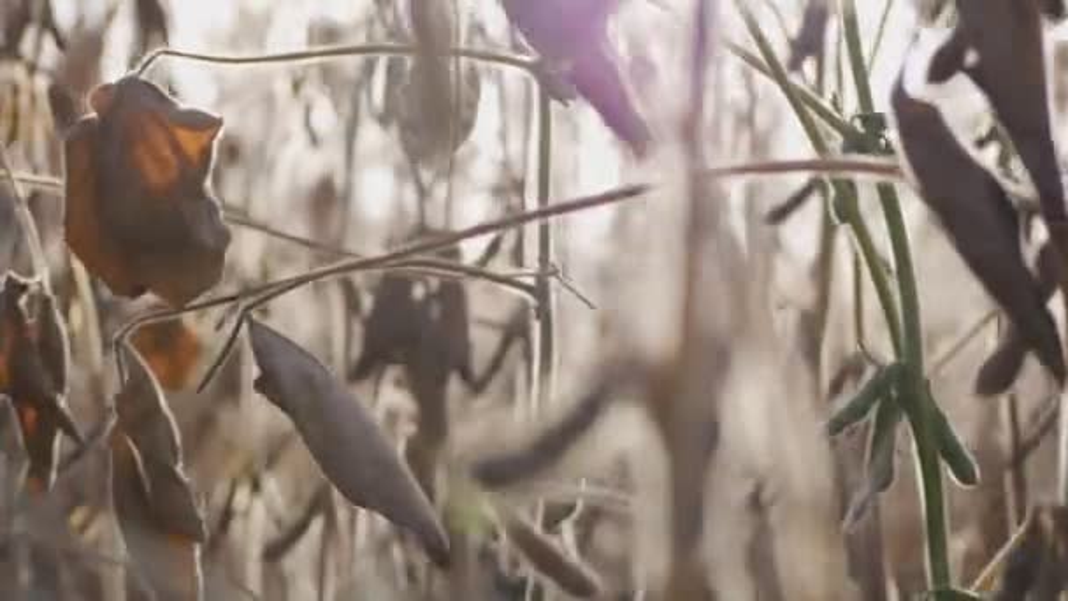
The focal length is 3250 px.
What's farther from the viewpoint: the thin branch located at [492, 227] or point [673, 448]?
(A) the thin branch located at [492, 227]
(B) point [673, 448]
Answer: A
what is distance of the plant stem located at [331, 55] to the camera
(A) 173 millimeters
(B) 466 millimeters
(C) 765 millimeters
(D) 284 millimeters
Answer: C
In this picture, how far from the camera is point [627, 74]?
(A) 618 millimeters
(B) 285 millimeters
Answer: A
